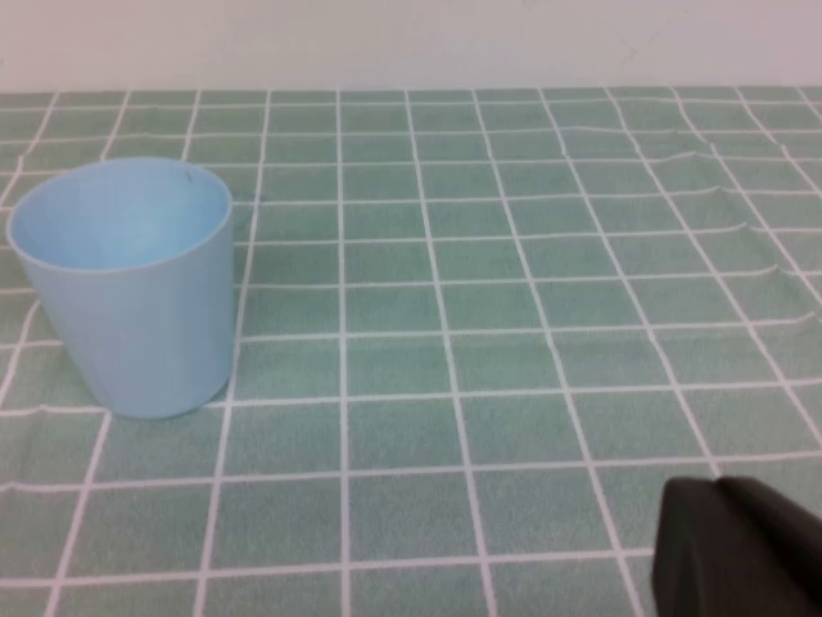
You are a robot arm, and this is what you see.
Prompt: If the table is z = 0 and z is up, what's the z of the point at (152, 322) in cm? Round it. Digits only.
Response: 6

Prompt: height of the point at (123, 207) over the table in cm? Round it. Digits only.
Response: 7

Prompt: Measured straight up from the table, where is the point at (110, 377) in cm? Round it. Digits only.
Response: 3

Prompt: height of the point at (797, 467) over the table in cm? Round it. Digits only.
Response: 0

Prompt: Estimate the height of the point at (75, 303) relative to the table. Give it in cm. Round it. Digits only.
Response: 7

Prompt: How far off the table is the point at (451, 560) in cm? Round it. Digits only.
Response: 0

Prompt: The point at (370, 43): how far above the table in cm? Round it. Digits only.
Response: 3

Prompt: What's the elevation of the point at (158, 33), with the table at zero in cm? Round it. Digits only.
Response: 4

